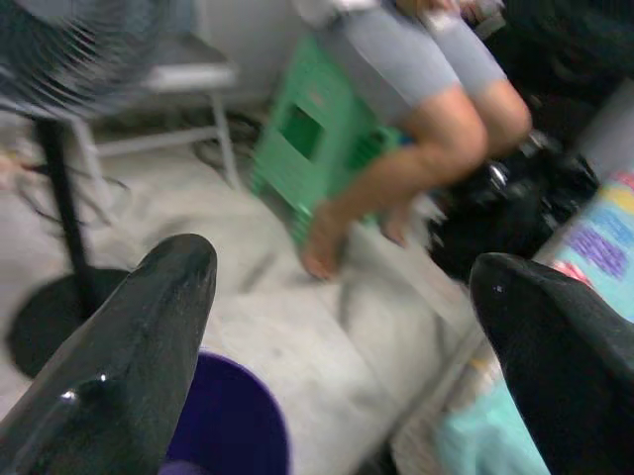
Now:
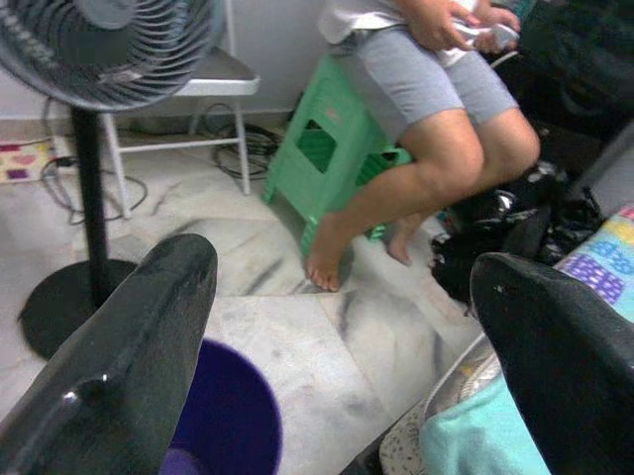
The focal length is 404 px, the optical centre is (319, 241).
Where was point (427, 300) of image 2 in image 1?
[426, 281]
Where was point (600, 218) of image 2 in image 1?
[597, 186]
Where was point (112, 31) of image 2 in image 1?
[62, 26]
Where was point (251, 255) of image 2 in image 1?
[242, 251]
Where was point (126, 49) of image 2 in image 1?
[79, 47]
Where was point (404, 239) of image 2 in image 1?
[399, 221]
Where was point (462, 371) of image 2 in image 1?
[473, 365]
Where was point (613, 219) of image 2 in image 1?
[610, 186]
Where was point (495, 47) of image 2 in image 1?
[480, 14]
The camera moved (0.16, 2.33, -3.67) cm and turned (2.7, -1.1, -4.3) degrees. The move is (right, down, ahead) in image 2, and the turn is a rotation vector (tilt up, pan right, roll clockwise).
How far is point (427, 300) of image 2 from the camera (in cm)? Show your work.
Same point in image 1: (426, 281)
Lens distortion: small
Without the rotation = (426, 281) rotated by (-2.7, 1.1, 4.3) degrees = (431, 309)
Shift in y = 309 - 300 = 9 px, too small to triangulate
Estimated depth ≈ 128.8 cm
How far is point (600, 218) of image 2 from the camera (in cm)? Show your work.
Same point in image 1: (597, 186)
Lens distortion: small
Without the rotation = (597, 186) rotated by (-2.7, 1.1, 4.3) degrees = (610, 226)
Shift in x = 610 - 600 = 10 px
Pixels from centre = 610 - 319 = 291 px
Depth = (focal length × move right - pixels from centre × move ahead) / shift = (404 × 0.16 - 291 × (-3.67)) / 10 = (64.64 - (-1067.97)) / 10 = 1132.61 / 10 = 113.3 cm
